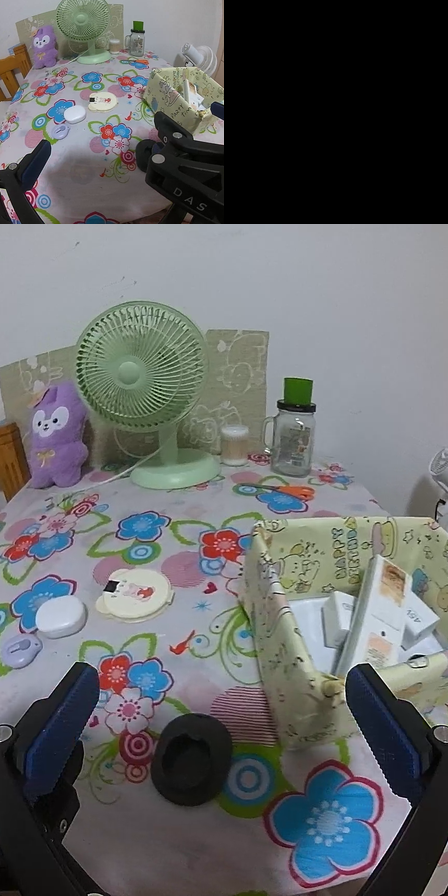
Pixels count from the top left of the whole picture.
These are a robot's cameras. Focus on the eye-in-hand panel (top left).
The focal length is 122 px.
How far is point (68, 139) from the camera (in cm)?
25.0
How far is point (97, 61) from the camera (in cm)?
52.1
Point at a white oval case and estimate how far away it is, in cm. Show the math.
Location: (75, 114)
Edges: (64, 118), (85, 110)
Size in pixels = √((85 − 64)² + (118 − 110)²) = 22 px
Real size ≈ 5.3 cm
Distance from the camera = focal length × real size / size in pixels = 122 × 5.3 / 22 = 29.4 cm
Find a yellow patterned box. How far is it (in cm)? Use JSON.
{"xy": [178, 106], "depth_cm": 18.7}
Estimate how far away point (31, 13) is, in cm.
41.8
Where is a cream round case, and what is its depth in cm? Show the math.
Location: (103, 102)
Edges: (89, 100), (117, 103)
Size in pixels = √((117 − 89)² + (103 − 100)²) = 28 px
Real size ≈ 7.3 cm
Distance from the camera = focal length × real size / size in pixels = 122 × 7.3 / 28 = 31.8 cm
